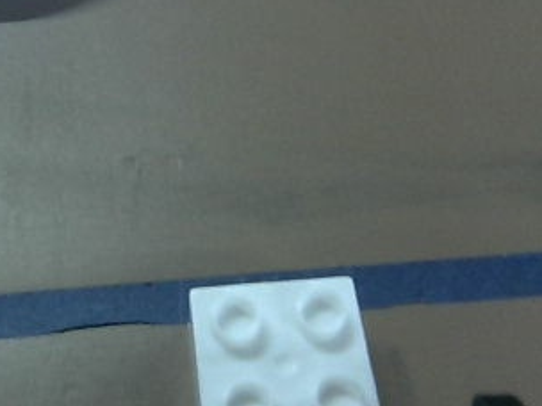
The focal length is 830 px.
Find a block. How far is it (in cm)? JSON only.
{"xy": [286, 385], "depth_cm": 15.2}
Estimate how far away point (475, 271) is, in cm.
18.4
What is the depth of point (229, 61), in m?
0.217
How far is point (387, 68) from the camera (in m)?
0.215
